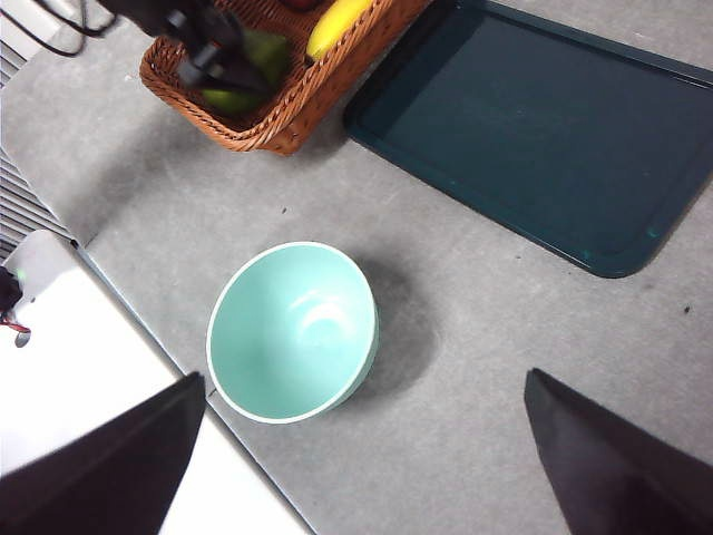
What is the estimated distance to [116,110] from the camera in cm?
55.9

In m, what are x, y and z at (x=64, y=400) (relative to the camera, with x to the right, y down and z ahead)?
(-0.258, 0.116, 0.433)

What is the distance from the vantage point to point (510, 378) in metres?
0.32

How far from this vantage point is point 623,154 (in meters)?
0.35

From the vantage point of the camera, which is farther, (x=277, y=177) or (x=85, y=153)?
(x=85, y=153)

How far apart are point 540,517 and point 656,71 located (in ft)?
1.02

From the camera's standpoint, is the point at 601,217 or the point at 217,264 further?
the point at 217,264

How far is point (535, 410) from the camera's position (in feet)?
0.38

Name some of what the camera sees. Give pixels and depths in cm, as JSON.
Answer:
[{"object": "avocado", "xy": [259, 52], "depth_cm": 45.1}]

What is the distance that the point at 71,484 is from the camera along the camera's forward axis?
7.5 cm

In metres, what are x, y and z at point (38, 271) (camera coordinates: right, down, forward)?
(-0.326, 0.005, 0.504)

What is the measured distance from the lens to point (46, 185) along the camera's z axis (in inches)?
21.67

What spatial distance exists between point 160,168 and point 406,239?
0.27 m

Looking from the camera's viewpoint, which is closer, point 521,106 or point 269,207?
point 521,106

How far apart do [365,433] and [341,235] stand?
6.02 inches

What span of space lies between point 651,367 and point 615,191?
0.12 meters

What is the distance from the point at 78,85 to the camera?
1.976 feet

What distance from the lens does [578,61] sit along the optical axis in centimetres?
38.5
